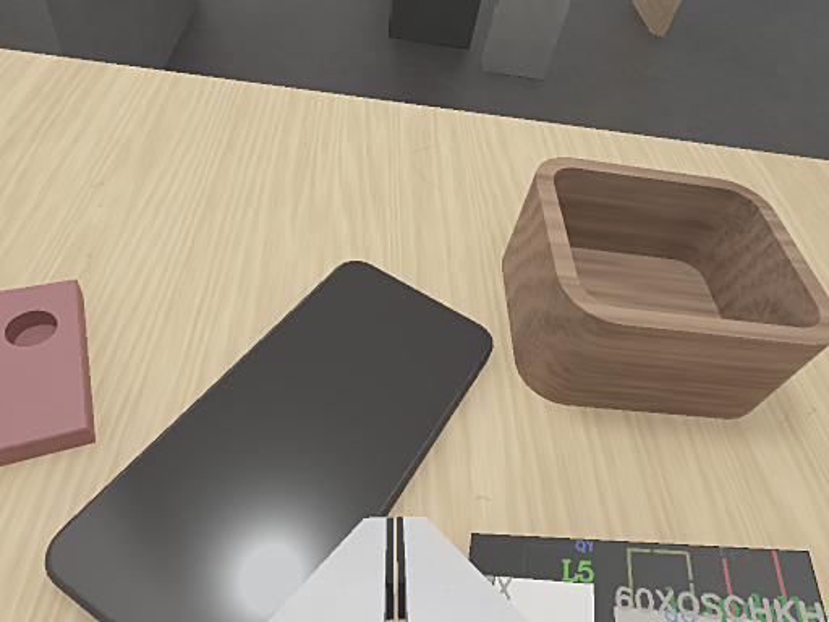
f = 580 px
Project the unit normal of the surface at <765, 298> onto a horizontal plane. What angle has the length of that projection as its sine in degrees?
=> 90
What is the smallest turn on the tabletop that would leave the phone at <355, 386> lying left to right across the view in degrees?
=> 59
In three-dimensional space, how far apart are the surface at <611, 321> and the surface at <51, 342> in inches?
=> 7
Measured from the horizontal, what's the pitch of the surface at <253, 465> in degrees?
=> 0
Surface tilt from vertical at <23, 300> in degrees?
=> 90
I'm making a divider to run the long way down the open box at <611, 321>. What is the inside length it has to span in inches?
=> 3
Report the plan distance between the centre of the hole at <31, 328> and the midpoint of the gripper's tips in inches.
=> 5
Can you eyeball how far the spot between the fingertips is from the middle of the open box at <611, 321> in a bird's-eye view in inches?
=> 6
